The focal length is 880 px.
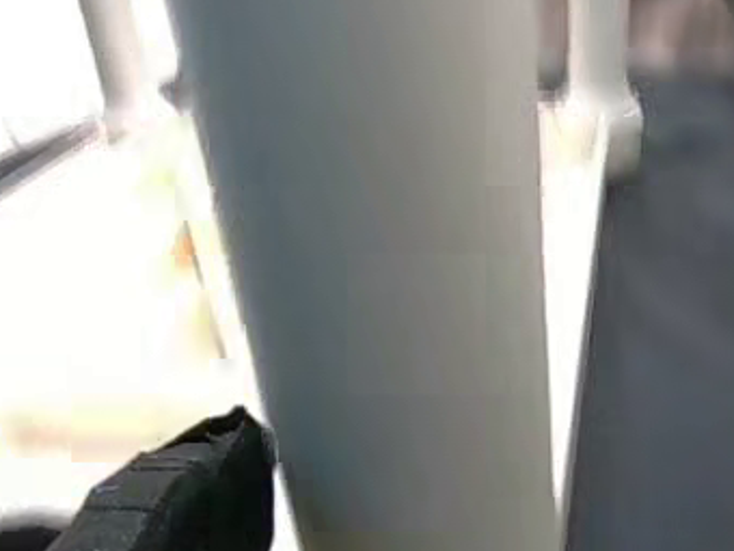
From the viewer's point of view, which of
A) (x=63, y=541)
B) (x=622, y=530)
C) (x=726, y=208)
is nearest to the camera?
(x=63, y=541)

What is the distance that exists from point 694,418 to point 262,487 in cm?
28.5

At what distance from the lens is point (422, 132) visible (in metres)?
0.08

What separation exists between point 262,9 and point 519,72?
0.079 ft

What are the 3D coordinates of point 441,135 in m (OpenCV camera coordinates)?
(0.007, -0.012, 0.079)

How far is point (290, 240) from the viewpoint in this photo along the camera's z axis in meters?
0.08

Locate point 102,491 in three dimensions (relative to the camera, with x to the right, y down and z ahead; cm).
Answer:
(-2.4, 2.0, 8.3)

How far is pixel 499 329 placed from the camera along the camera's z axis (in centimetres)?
8.8

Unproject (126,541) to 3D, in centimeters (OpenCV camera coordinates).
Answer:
(-2.0, 2.2, 7.4)

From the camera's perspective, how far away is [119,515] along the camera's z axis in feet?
0.26

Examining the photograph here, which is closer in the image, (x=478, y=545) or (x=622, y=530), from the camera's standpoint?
(x=478, y=545)

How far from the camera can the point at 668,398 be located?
35.4cm

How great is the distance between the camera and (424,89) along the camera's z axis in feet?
0.26

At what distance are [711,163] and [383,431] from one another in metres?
0.52

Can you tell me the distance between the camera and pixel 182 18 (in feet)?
0.27

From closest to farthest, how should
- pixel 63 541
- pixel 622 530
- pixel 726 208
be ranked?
1. pixel 63 541
2. pixel 622 530
3. pixel 726 208

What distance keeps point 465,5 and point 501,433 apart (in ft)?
0.14

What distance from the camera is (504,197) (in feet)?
0.28

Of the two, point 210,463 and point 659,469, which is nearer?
point 210,463

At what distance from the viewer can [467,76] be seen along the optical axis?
7.9 centimetres

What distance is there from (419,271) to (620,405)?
295 millimetres

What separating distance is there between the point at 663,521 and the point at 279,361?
248 millimetres
